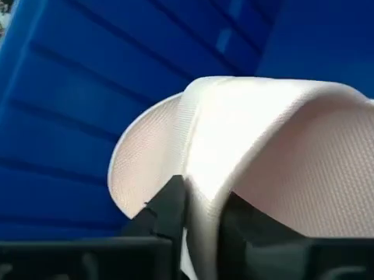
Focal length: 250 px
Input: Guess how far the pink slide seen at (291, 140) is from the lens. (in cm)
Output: 11.5 centimeters
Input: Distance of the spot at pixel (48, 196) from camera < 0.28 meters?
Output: yes
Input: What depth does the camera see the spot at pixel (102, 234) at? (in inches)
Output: 6.7 inches
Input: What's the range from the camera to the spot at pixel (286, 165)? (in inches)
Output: 4.7 inches
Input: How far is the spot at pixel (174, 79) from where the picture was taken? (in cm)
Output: 18.4 centimeters
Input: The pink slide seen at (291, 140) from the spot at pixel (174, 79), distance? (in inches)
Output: 3.9 inches
